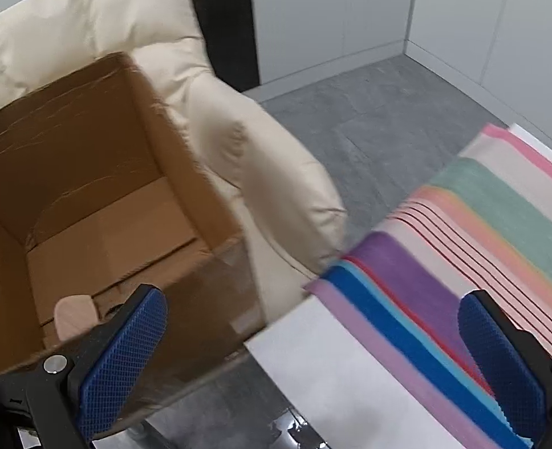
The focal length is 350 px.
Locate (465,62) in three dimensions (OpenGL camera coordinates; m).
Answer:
(0.761, 0.647, -1.165)

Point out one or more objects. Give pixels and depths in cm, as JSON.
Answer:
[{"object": "striped cloth", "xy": [537, 229], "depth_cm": 37.1}]

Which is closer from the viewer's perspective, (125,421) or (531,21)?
(125,421)

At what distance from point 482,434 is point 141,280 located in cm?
42.5

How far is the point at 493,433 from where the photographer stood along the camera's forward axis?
252 mm

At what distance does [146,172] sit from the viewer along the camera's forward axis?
0.497 m

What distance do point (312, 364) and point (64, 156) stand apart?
39.2 cm

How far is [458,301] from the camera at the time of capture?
1.104ft

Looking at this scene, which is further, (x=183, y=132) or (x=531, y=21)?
(x=531, y=21)

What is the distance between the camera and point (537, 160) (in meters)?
0.436

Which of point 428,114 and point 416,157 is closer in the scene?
point 416,157

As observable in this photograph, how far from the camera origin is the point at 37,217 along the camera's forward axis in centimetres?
43.6

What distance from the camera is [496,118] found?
1154mm

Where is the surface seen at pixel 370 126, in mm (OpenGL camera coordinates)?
(330, 342, -1170)

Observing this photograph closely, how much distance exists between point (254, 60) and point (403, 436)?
1.161 metres

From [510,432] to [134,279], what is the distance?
18.41 inches

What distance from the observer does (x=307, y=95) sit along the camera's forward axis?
128.9cm

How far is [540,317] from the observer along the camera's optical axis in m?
0.308
